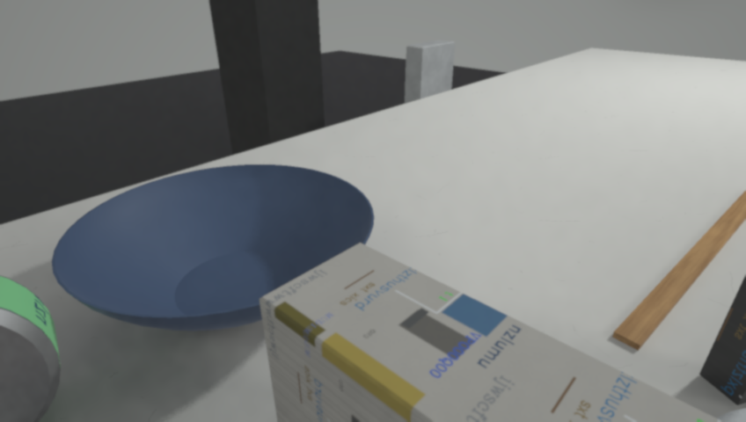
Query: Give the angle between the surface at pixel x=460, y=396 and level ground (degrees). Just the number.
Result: 0
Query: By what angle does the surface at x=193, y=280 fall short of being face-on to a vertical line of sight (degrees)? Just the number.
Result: 0
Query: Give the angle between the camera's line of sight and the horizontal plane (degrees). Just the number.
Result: 27
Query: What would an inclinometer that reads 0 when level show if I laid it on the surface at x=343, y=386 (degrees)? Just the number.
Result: 90
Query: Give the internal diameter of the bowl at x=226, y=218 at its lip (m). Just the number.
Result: 0.177
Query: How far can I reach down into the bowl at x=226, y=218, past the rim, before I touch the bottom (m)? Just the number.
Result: 0.048
